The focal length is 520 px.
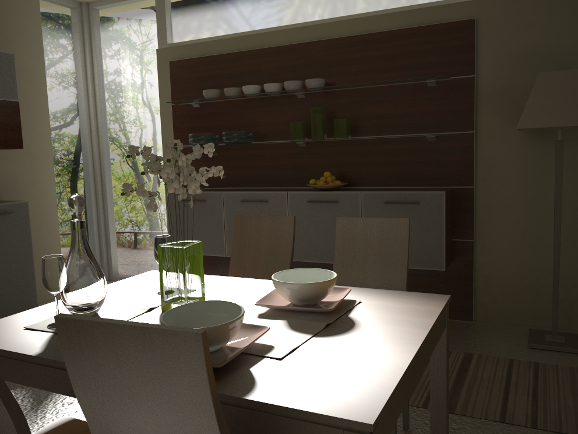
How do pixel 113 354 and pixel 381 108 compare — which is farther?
pixel 381 108

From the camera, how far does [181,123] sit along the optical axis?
4.94 metres

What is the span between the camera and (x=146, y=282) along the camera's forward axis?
2.28 meters

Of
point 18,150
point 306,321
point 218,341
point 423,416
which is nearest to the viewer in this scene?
point 218,341

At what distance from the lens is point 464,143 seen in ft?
12.7

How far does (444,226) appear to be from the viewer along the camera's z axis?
3653 mm

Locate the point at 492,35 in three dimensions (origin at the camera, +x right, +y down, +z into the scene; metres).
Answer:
(1.47, -1.31, 3.72)

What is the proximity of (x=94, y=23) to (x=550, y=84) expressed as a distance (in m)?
4.48

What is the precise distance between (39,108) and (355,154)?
3.03 metres

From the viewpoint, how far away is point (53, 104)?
5174mm

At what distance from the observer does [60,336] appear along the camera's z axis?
107 cm

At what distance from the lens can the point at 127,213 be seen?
5591 millimetres

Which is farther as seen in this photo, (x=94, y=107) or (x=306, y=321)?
(x=94, y=107)

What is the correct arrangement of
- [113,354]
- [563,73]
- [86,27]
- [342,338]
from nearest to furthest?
[113,354]
[342,338]
[563,73]
[86,27]

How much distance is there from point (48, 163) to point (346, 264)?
3.69 meters

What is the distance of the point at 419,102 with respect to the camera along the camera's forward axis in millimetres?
3963

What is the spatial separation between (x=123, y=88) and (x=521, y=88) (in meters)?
3.83

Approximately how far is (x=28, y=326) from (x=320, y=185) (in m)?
2.64

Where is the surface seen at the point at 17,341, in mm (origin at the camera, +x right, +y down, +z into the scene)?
(-833, 381, 1580)

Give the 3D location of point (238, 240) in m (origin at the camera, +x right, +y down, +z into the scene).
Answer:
(-0.27, 0.13, 2.76)

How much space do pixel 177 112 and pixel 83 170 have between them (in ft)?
4.49

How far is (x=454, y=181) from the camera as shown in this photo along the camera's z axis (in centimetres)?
392

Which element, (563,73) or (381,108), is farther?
(381,108)
